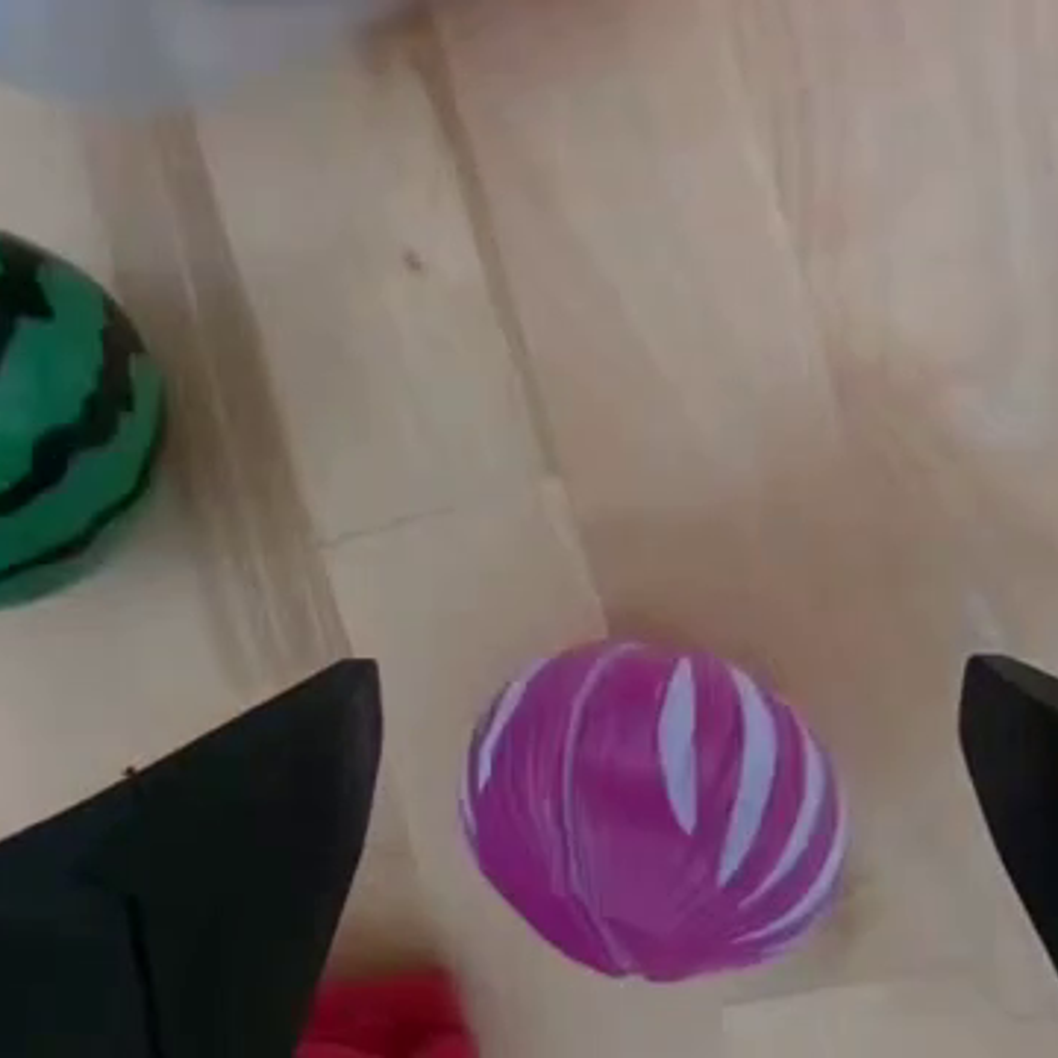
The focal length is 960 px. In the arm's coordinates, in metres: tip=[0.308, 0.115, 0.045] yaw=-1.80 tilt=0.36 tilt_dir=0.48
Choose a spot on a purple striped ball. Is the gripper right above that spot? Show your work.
Purple striped ball: pixel (650, 815)
Where the gripper would land: (685, 666)
Error right in the image ≈ -0.003 m
Error up in the image ≈ -0.016 m
Image right, in the arm's axes = (cos(yaw), sin(yaw)) = (cos(-1.80), sin(-1.80)) = (-0.227, -0.974)
Image up, in the arm's axes = (-sin(yaw), cos(yaw)) = (0.974, -0.227)
Move = error right · image right + error up · image up = -0.003 · (-0.227, -0.974) + (-0.016) · (0.974, -0.227) = (-0.015, 0.007) m
Target = tip + move = (0.308, 0.115) + (-0.015, 0.007) = (0.293, 0.122) m
Length of the move = √((-0.015)² + 0.007²) = 0.017 m
Lined up (within 0.02 m)? 0.017 < 0.02, so yes
